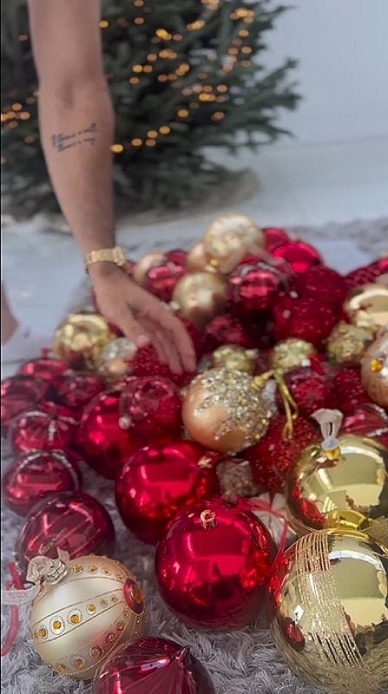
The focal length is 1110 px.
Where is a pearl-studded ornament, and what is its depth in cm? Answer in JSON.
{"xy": [83, 612], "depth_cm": 82.7}
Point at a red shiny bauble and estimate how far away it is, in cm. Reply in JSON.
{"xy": [214, 565], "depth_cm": 84.6}
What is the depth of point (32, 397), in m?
1.161
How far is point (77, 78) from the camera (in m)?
1.057
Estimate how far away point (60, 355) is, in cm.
123.7
